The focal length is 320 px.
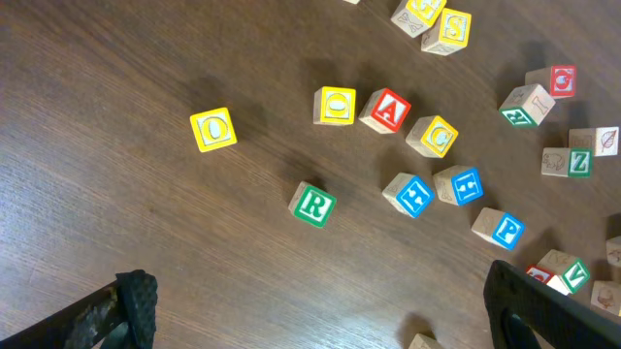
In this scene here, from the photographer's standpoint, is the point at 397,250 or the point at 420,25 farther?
the point at 397,250

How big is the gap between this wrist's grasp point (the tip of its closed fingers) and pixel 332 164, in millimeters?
219

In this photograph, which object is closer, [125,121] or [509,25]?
[125,121]

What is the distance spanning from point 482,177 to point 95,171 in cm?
38.0

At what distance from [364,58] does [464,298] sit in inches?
11.19

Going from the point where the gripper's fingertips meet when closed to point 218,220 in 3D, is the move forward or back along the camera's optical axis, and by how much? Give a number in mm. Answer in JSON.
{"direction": "forward", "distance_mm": 196}

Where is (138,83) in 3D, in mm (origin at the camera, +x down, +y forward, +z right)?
(-78, 267, -147)

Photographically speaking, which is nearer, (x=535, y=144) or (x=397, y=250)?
(x=397, y=250)

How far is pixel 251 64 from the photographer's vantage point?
0.28m

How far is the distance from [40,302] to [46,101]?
0.17 metres

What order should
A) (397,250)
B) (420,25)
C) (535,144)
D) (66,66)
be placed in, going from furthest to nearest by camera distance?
(535,144)
(397,250)
(420,25)
(66,66)

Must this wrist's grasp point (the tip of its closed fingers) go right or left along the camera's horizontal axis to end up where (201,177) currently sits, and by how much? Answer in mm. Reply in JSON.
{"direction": "left", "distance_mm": 98}

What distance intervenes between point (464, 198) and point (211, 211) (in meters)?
0.24

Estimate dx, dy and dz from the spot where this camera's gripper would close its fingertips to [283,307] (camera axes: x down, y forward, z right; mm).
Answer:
(98, 217, -26)

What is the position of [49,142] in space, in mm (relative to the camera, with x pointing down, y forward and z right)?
(-26, 257, -216)

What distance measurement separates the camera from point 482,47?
0.33 meters

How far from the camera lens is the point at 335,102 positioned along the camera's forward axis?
272mm

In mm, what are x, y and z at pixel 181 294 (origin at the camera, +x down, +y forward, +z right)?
(111, 291, -119)

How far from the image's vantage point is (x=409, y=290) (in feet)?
1.11

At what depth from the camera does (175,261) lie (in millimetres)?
287

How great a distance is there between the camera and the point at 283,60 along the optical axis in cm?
29.0

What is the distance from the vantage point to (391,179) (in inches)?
12.67

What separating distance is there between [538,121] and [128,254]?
1.357 ft

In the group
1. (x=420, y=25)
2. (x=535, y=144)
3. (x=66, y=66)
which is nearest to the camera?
(x=66, y=66)

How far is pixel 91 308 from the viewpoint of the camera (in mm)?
70

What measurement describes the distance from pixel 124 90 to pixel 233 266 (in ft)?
0.60

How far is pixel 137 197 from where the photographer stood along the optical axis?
0.28 m
